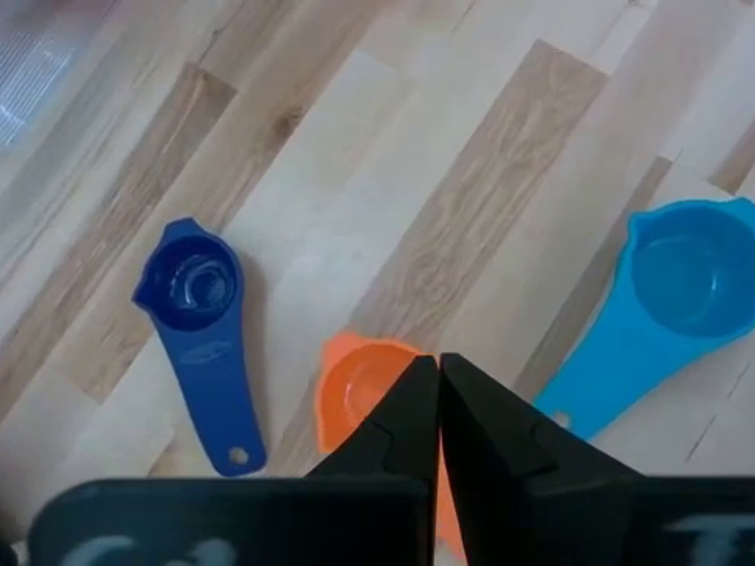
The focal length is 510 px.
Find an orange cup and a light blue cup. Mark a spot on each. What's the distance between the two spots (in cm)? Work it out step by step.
Orange cup: pixel (364, 362), depth ~ 24.7 cm
Light blue cup: pixel (696, 274), depth ~ 25.5 cm
Offset in the image plane ~ 17.2 cm
Depth offset = 25.5 - 24.7 = 0.8 cm
Straight-line distance = sqrt(offset in the image plane**2 + depth offset**2) = sqrt(17.2**2 + 0.8**2) = 17.2 cm
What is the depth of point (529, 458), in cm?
6.2
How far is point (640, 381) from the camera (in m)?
0.228
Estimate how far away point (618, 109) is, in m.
0.279
